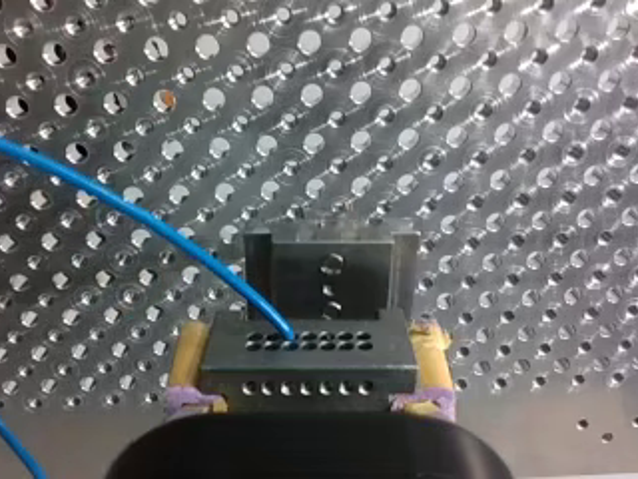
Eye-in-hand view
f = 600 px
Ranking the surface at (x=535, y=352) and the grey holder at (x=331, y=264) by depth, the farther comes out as the surface at (x=535, y=352).
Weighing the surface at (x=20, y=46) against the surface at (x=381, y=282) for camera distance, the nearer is the surface at (x=381, y=282).
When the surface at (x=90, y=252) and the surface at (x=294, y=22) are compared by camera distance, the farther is the surface at (x=90, y=252).
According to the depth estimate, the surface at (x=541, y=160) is 27.9 centimetres from the camera.
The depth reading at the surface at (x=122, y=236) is 28.5 centimetres.
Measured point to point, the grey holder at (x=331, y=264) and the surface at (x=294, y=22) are 14.7 centimetres apart.
